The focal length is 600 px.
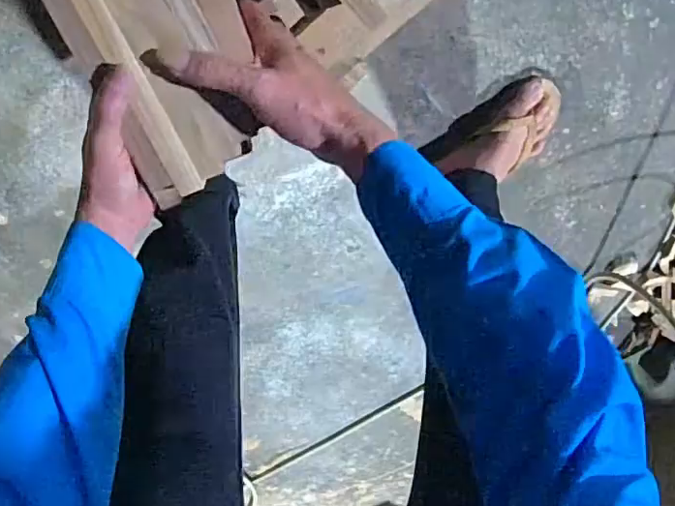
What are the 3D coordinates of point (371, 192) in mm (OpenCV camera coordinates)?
(24, -41, 403)

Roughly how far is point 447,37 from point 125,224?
54.9 centimetres

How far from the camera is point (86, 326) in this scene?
1.318ft

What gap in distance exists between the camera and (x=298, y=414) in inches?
54.67

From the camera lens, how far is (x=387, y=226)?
0.404 metres

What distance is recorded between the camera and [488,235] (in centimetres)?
36.6

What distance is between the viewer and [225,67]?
0.389 meters

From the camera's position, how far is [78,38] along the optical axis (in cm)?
38.3

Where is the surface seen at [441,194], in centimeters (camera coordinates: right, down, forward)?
(6.8, -3.8, 38.4)

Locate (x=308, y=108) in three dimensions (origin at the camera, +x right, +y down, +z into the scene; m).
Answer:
(-0.018, -0.098, 0.398)

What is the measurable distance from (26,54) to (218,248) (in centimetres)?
38.1

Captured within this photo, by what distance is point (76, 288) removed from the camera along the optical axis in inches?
16.08

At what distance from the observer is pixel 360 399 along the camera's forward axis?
4.408 feet

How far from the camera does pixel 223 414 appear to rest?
1.994 ft

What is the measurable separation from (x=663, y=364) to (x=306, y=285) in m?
0.962
